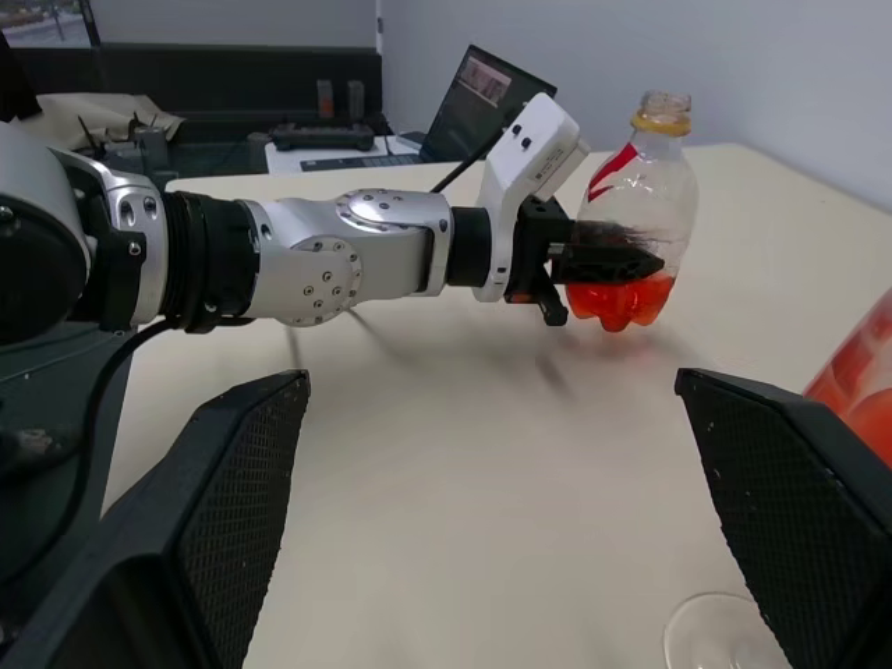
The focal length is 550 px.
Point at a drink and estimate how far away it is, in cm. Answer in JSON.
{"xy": [639, 198], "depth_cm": 31.3}
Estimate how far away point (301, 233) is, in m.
0.272
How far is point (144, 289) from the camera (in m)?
0.243
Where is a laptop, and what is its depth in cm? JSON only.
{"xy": [488, 94], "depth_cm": 88.5}
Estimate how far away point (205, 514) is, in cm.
6.2
